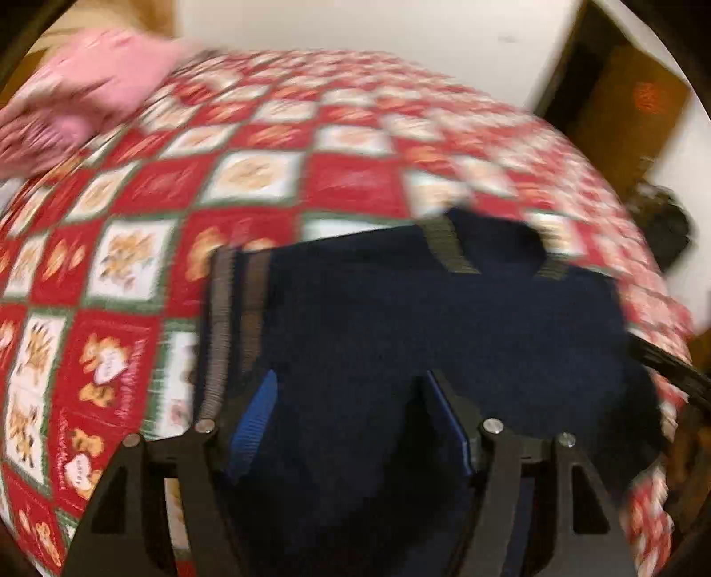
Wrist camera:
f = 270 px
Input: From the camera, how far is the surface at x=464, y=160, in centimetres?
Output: approximately 32.2 centimetres
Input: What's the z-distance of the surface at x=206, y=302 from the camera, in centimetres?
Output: approximately 15.0 centimetres
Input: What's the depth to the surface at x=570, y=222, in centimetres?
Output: approximately 30.2 centimetres
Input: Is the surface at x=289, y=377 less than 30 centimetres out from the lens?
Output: yes
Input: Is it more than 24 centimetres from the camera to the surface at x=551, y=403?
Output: no
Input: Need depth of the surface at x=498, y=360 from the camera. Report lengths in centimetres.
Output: approximately 15.3 centimetres
